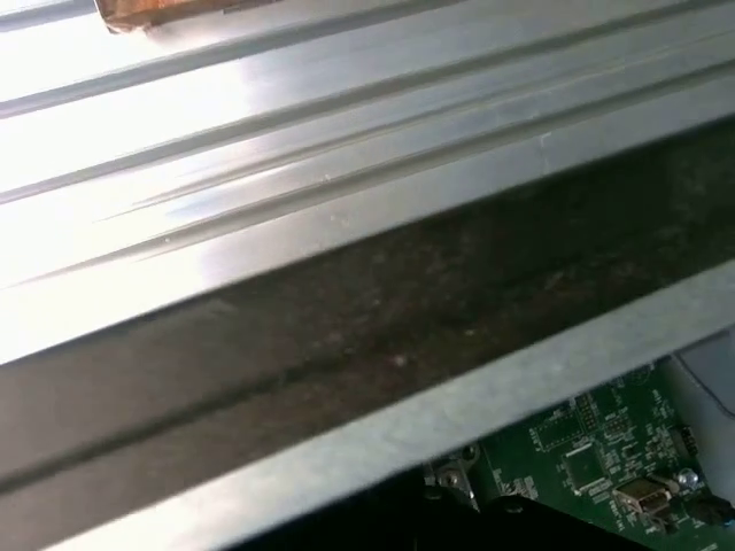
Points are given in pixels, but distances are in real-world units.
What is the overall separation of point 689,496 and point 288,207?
0.714 feet

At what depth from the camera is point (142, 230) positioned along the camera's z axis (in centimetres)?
20.1

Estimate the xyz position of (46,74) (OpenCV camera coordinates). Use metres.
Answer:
(-0.144, -0.093, 0.201)

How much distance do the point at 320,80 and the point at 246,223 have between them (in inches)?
3.10

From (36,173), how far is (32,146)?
0.013 metres

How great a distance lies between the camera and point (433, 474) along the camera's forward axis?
17.5cm

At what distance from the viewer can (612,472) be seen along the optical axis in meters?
0.192

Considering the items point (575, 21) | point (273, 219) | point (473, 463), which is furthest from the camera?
point (575, 21)

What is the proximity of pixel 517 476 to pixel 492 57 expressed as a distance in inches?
7.90

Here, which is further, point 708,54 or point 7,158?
point 708,54

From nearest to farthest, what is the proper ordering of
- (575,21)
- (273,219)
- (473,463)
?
(473,463)
(273,219)
(575,21)

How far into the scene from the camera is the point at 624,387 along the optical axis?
0.648ft

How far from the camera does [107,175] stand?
201mm

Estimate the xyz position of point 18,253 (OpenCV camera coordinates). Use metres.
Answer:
(-0.151, -0.012, 0.194)

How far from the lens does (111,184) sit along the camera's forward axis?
201 mm

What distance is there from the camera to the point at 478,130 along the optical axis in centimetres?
22.5

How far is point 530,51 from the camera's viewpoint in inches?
9.20

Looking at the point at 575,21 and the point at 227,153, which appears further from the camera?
the point at 575,21

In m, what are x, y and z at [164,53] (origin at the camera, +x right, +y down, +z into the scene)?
(-0.095, -0.106, 0.209)

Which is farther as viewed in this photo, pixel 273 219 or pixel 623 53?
pixel 623 53

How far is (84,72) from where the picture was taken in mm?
204

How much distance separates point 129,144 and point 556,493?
240 mm

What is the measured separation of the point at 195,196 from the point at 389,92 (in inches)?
4.16
